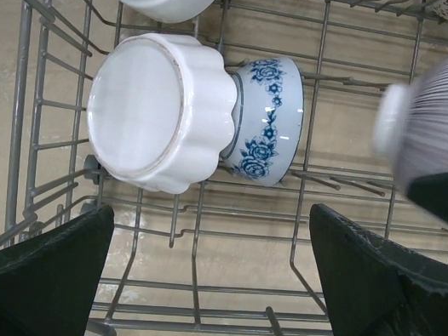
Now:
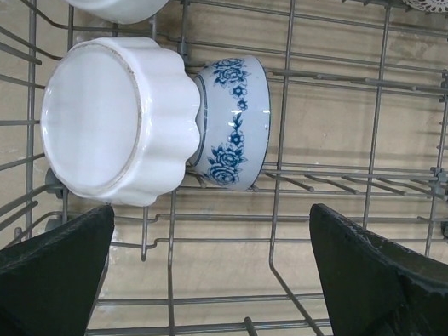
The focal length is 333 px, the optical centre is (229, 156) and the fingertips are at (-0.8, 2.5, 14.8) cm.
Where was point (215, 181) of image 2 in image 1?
[245, 174]
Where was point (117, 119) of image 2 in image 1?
[159, 108]
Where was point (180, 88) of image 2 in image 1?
[220, 82]
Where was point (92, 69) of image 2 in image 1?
[139, 61]
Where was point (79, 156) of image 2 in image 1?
[121, 141]
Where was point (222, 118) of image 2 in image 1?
[256, 114]
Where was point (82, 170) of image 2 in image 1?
[123, 154]
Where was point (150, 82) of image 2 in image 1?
[193, 75]
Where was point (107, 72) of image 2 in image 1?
[153, 64]
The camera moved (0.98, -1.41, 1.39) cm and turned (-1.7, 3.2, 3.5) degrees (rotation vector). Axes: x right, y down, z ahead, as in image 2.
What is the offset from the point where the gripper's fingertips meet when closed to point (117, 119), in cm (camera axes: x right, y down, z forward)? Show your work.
Same point in image 1: (159, 108)
Lens distortion: small
Corrected for the turn = (159, 108) rotated by (1.7, -3.2, -3.5) degrees = (136, 102)
Disparity in x = 136 - 117 = 19 px
Pixels from centre = 136 - 229 = -93 px
Depth = (focal length * move right - pixels from centre * move ahead) / disparity = (333 * 0.98 - (-93) * 1.39) / 19 = (326.34 - (-129.27)) / 19 = 455.61 / 19 = 24.0 cm
Right of the camera = (x - centre x) * depth / focal length = (117 - 229) * 24.0 / 333 = -8.1 cm
Down from the camera = (y - centre y) * depth / focal length = (119 - 156) * 24.0 / 333 = -2.7 cm
Offset = (right, down, depth) - fingertips = (-8.1, -2.7, 24.0) - (-0.8, 2.5, 14.8) = (-7.3, -5.2, 9.2) cm
Would closing now pinch that exact spot? no
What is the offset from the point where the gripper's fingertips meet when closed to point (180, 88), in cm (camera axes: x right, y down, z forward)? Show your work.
Same point in image 1: (220, 82)
Lens distortion: small
Corrected for the turn = (220, 82) rotated by (1.7, -3.2, -3.5) degrees = (196, 73)
Disparity in x = 196 - 180 = 16 px
Pixels from centre = 196 - 229 = -33 px
Depth = (focal length * move right - pixels from centre * move ahead) / disparity = (333 * 0.98 - (-33) * 1.39) / 16 = (326.34 - (-45.87)) / 16 = 372.21 / 16 = 23.3 cm
Right of the camera = (x - centre x) * depth / focal length = (180 - 229) * 23.3 / 333 = -3.4 cm
Down from the camera = (y - centre y) * depth / focal length = (88 - 156) * 23.3 / 333 = -4.8 cm
Offset = (right, down, depth) - fingertips = (-3.4, -4.8, 23.3) - (-0.8, 2.5, 14.8) = (-2.6, -7.3, 8.5) cm
Would closing now pinch that exact spot? no
